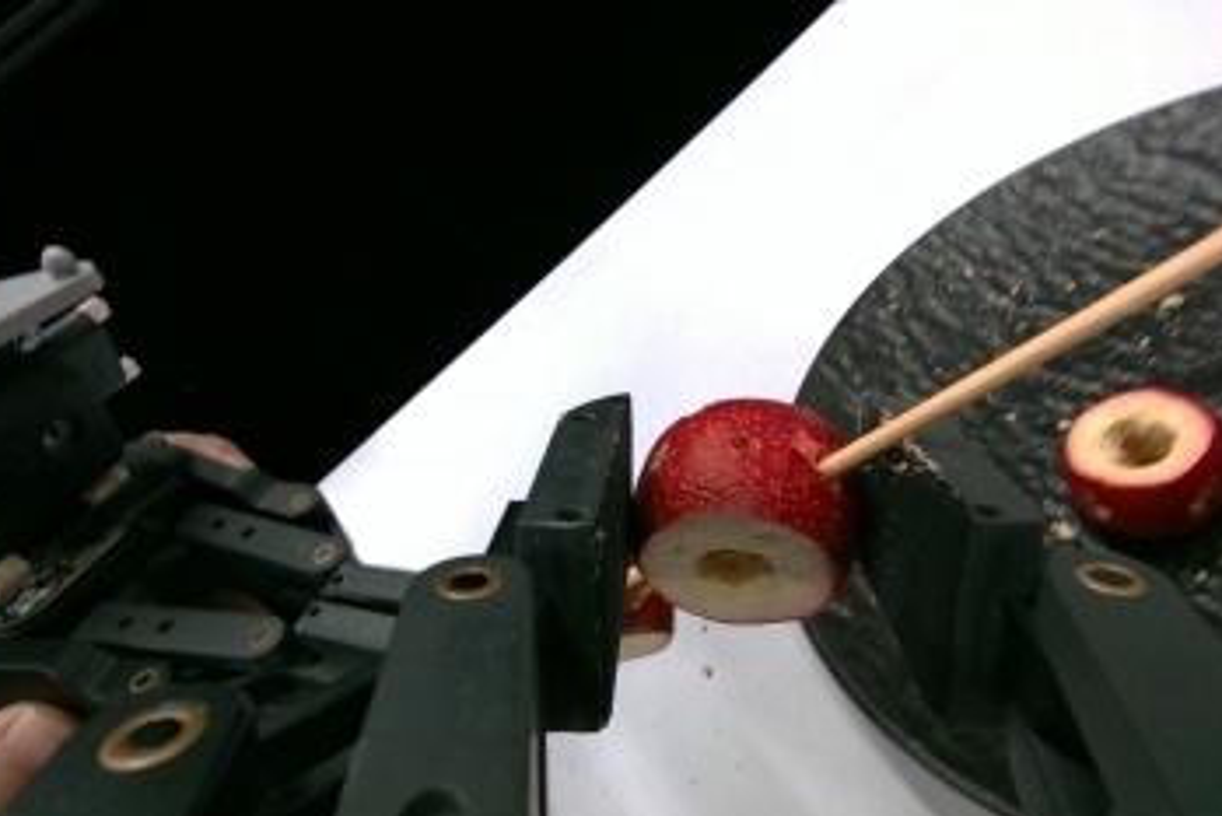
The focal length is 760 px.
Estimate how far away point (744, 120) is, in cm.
52.0
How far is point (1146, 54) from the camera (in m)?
0.289
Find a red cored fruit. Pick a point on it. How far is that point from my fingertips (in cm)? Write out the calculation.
Where the fingertips would meet: at (752, 464), depth ~ 11.2 cm
Red cored fruit: at (747, 516), depth ~ 8.7 cm
Ahead = object depth - fingertip depth = 8.7 - 11.2 = -2.5 cm
Right of the fingertips ~ -0.2 cm
Down from the fingertips ~ 0.5 cm
Straight-line distance = sqrt(ahead**2 + right**2 + down**2) = sqrt((-2.5)**2 + (-0.2)**2 + 0.5**2) = 2.6 cm
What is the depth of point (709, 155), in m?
0.514
